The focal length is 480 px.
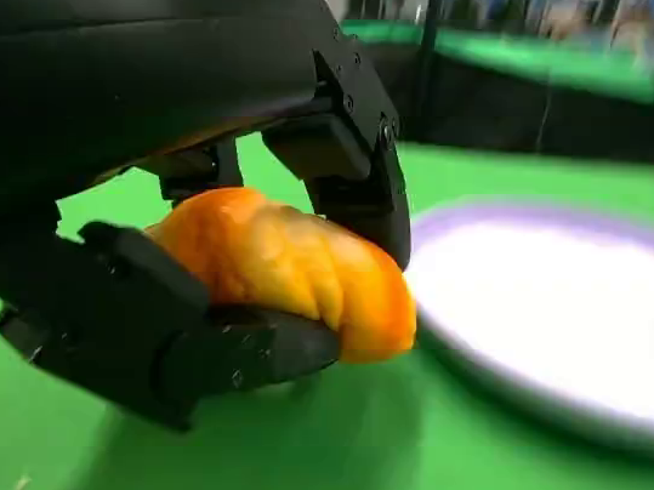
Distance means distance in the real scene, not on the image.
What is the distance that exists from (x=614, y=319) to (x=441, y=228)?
11.0cm

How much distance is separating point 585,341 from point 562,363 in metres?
0.03

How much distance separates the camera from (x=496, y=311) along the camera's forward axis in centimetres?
23.2

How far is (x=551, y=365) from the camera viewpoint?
195 millimetres

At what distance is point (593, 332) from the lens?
0.22 m

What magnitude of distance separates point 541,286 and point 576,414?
106 mm

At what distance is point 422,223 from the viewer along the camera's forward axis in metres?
0.30

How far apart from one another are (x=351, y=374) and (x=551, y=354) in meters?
0.09

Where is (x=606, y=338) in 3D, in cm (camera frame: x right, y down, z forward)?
(12.5, 4.2, 21.4)

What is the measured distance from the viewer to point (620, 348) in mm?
208

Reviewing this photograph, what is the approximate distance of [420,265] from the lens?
0.879 feet

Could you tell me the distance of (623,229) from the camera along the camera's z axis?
31.2cm

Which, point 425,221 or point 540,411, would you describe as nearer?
point 540,411

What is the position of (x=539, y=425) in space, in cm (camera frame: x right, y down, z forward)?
(7.4, 6.3, 16.7)

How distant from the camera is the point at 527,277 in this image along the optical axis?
0.26 meters

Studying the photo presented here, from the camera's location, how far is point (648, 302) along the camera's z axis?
0.800 feet

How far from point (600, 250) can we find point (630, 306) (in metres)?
0.07

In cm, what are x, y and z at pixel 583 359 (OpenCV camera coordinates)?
(10.7, 4.8, 20.0)

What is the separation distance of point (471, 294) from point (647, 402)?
0.288ft
